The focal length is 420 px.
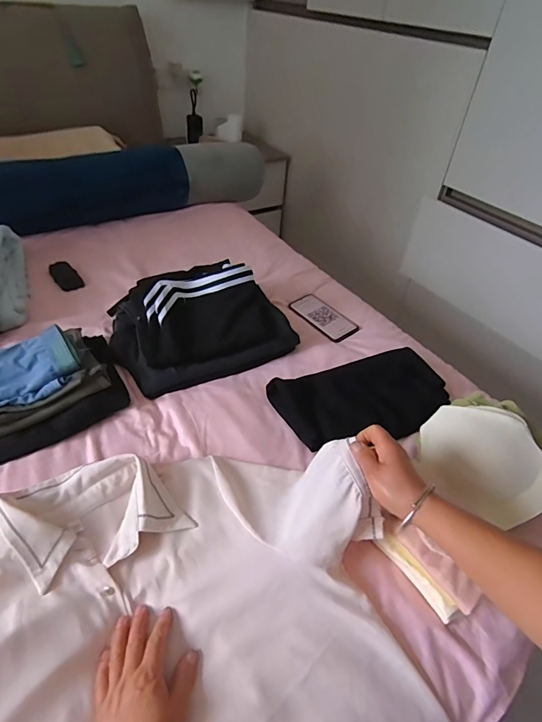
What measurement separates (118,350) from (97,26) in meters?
1.305

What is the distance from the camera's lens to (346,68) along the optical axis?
63.95 inches

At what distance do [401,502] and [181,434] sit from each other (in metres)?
0.372

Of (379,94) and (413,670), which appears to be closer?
(413,670)

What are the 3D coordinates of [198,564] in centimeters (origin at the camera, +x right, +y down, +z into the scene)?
(-9.2, 26.0, 53.8)

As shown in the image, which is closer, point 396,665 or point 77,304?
point 396,665

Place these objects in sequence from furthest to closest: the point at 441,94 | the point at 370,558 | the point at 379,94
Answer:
1. the point at 379,94
2. the point at 441,94
3. the point at 370,558

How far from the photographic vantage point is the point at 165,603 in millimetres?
514

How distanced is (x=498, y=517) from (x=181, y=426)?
0.488m

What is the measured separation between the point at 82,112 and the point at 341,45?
990mm

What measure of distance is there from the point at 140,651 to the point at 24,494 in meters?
0.267

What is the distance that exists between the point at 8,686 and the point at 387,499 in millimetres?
437

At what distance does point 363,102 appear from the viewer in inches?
64.93

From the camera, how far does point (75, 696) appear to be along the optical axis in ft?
1.455

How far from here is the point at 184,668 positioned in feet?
1.485

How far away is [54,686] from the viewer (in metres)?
0.443

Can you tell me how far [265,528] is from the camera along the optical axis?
0.579 meters

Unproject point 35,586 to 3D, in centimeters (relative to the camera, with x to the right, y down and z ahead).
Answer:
(-28.0, 26.8, 50.1)

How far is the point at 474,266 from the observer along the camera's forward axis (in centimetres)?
124.1

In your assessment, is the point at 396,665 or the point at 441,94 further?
the point at 441,94

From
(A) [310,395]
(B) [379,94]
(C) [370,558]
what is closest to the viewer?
(C) [370,558]

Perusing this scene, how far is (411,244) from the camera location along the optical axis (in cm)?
139.6

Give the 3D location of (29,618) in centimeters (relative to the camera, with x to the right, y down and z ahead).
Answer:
(-27.2, 28.9, 47.4)
